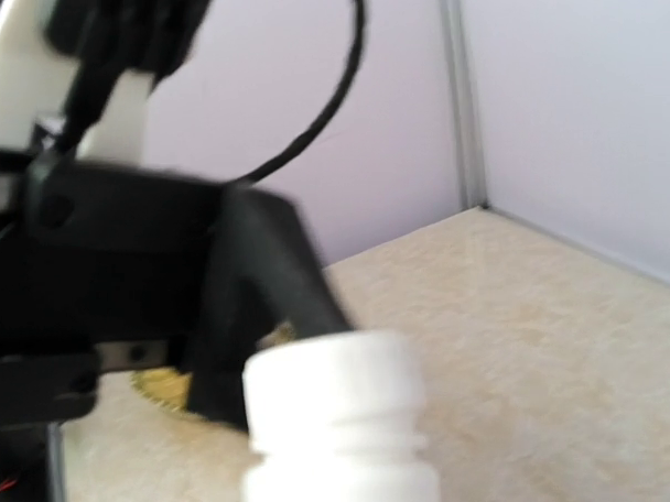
<question>camera to pixel (x=594, y=429) distance pls
Measure in inches.</question>
<answer>18.2 inches</answer>
<question>Estimate how far from the lens pixel (x=569, y=206) is. Measure in inches.</question>
<answer>31.7 inches</answer>
<question>What's the distance from my viewpoint to pixel (x=3, y=191) in inches?</question>
<answer>4.7 inches</answer>
<question>Estimate the distance between the camera and pixel (x=458, y=199). Measure in inches.</question>
<answer>39.7 inches</answer>
<question>Please identify which of pixel (x=432, y=404) and pixel (x=538, y=205) is nearest the camera.</question>
<answer>pixel (x=432, y=404)</answer>
<question>Need depth of pixel (x=50, y=206) from the camera. Measure in inches.</question>
<answer>4.7 inches</answer>
<question>How far do you reckon pixel (x=3, y=191) is from pixel (x=432, y=404) in inches?</question>
<answer>19.0 inches</answer>
<question>Give me the direct distance from pixel (x=569, y=206) to pixel (x=50, y=206). Measure in inches.</question>
<answer>31.6 inches</answer>
